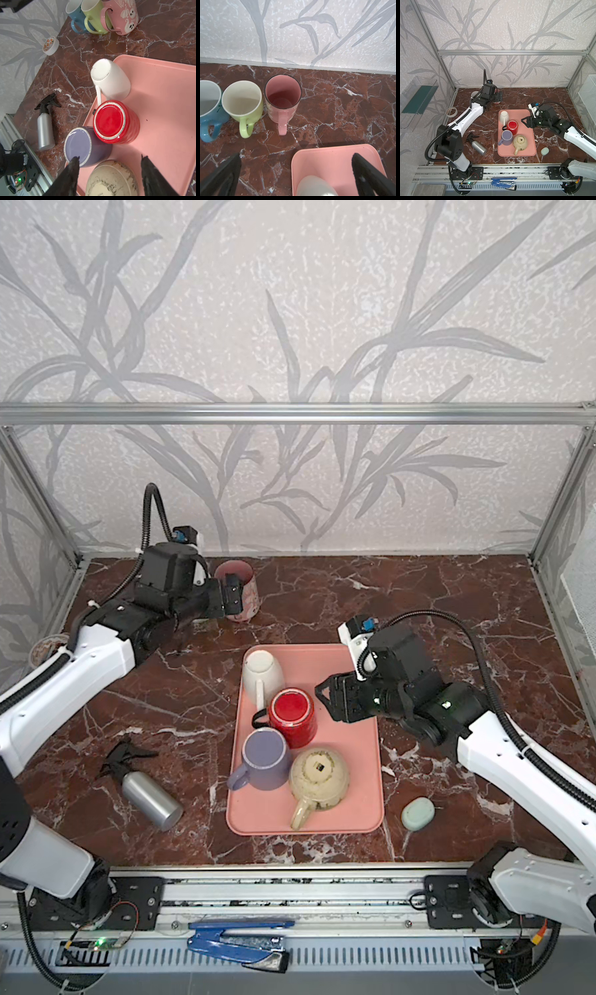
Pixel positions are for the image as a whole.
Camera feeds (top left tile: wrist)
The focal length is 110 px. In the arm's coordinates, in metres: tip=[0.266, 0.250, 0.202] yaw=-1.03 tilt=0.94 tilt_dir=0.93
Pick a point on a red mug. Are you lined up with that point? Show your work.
Red mug: pixel (109, 122)
Where the gripper would land if lowered straight down: (145, 151)
Gap right in the picture: about -0.048 m
Gap up in the picture: about 0.054 m
Picture right, in the arm's axes = (cos(yaw), sin(yaw)) = (cos(-1.03), sin(-1.03)) = (0.515, -0.857)
Picture up, in the arm's axes = (-sin(yaw), cos(yaw)) = (0.857, 0.515)
Move = gap right * picture right + gap up * picture up = -0.048 * (0.515, -0.857) + 0.054 * (0.857, 0.515) = (0.022, 0.069) m
Goal = tip + move = (0.266, 0.250) + (0.022, 0.069) = (0.288, 0.319) m
Distance to move = sqrt(0.022^2 + 0.069^2) = 0.072 m
Lined up (within 0.02 m)? 0.072 >= 0.02, so no
